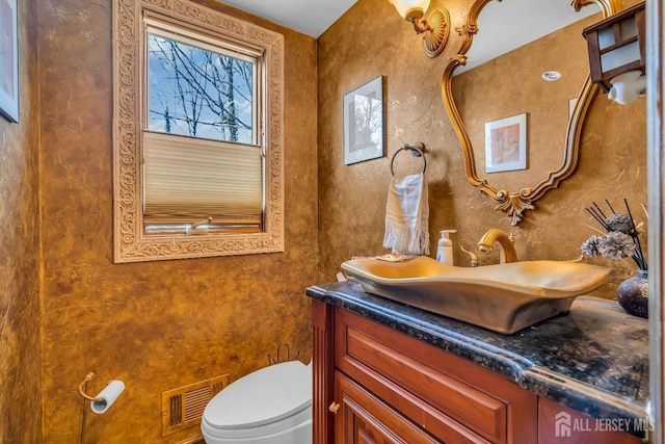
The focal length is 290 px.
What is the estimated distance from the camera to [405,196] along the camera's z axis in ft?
4.03

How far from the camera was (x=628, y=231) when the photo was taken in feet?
2.12

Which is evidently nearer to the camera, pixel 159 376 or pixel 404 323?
pixel 404 323

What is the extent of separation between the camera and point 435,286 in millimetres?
638

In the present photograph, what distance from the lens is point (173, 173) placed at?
1.50 meters

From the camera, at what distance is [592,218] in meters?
0.79

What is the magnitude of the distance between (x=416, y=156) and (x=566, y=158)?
543 millimetres

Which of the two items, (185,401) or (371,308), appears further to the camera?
(185,401)

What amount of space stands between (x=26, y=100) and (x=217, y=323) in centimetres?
124

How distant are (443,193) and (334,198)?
751 millimetres

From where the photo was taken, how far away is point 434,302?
2.19 feet

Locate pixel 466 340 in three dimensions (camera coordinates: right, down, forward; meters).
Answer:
(0.25, 0.22, 0.54)

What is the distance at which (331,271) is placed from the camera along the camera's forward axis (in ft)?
5.90

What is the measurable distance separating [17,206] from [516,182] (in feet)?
5.39

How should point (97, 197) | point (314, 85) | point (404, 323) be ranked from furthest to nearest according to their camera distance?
point (314, 85) → point (97, 197) → point (404, 323)

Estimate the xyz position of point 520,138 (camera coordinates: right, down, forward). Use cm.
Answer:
(60, -27, 93)

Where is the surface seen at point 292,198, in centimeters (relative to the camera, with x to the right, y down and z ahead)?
(-25, -15, 185)

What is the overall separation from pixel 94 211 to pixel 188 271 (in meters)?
0.50

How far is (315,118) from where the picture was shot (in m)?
1.92

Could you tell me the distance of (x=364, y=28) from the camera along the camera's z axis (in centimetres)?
154

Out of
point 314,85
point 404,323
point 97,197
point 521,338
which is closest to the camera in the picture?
point 521,338

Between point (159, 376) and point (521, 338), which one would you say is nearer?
point (521, 338)

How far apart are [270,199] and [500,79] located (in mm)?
1268
